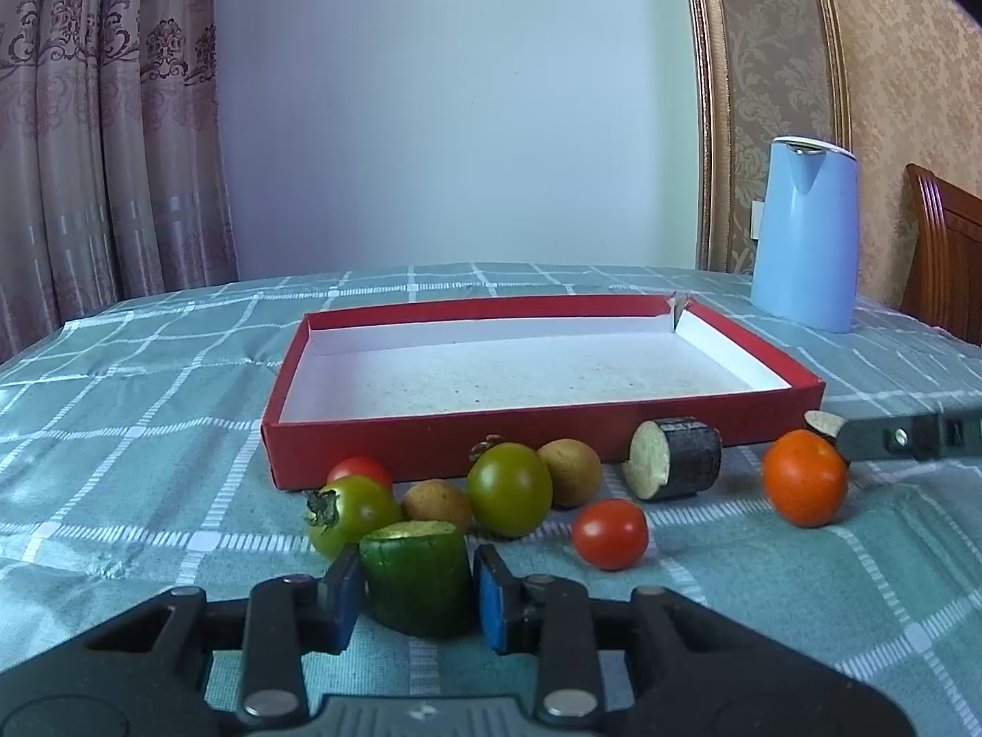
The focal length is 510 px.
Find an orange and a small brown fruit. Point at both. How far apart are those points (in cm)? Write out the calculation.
Orange: at (803, 467), depth: about 17.1 cm
Small brown fruit: at (430, 501), depth: about 18.3 cm
Difference across the image: about 15.8 cm
Depth difference = 18.3 - 17.1 = 1.2 cm
Straight-line distance = sqrt(difference across the image^2 + depth difference^2) = sqrt(15.8^2 + 1.2^2) = 15.8 cm
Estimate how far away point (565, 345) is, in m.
0.381
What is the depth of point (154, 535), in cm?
19.7
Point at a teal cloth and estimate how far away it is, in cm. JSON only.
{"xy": [103, 471], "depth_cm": 24.6}
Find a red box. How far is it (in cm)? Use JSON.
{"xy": [388, 384], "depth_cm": 32.6}
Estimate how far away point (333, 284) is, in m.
0.637
